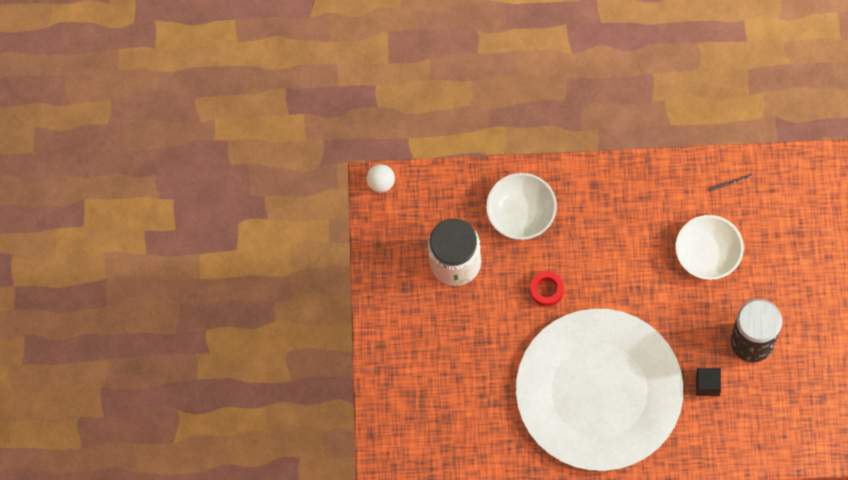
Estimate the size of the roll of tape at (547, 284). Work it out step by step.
Actual size ≈ 5.4 cm
Endpoints: (547, 271), (547, 306)
Size in pixels = 306 − 271 = 35 px
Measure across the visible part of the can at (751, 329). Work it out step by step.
Actual size ≈ 6.3 cm
Endpoints: (735, 323), (776, 338)
Size in pixels = √((776 − 735)² + (338 − 323)²) = 44 px
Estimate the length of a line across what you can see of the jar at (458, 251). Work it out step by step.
Actual size ≈ 7.4 cm
Endpoints: (429, 254), (479, 250)
Size in pixels = √((479 − 429)² + (254 − 250)²) = 50 px
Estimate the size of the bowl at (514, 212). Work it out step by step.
Actual size ≈ 10.4 cm
Endpoints: (497, 229), (545, 182)
Size in pixels = √((545 − 497)² + (229 − 182)²) = 67 px
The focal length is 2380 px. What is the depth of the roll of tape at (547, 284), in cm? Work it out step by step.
Distance from the camera = focal length × actual size ÷ size in pixels = 2380 × 5.4 ÷ 35 = 367.2 cm
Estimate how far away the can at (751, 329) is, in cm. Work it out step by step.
Distance from the camera = focal length × actual size ÷ size in pixels = 2380 × 6.3 ÷ 44 = 340.8 cm
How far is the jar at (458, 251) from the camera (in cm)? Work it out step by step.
Distance from the camera = focal length × actual size ÷ size in pixels = 2380 × 7.4 ÷ 50 = 352.2 cm
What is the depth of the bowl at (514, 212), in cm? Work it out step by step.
Distance from the camera = focal length × actual size ÷ size in pixels = 2380 × 10.4 ÷ 67 = 369.4 cm
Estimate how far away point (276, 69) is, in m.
4.70
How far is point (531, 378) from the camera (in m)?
3.57
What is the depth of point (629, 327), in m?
3.59
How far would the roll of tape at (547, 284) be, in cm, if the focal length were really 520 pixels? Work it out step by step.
Distance from the camera = focal length × actual size ÷ size in pixels = 520 × 5.4 ÷ 35 = 80.2 cm
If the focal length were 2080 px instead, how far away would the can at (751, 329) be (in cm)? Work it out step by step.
Distance from the camera = focal length × actual size ÷ size in pixels = 2080 × 6.3 ÷ 44 = 297.8 cm
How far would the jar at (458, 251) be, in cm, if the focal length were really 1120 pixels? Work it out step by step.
Distance from the camera = focal length × actual size ÷ size in pixels = 1120 × 7.4 ÷ 50 = 165.8 cm
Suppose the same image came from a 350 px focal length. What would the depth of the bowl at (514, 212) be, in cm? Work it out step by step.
Distance from the camera = focal length × actual size ÷ size in pixels = 350 × 10.4 ÷ 67 = 54.3 cm
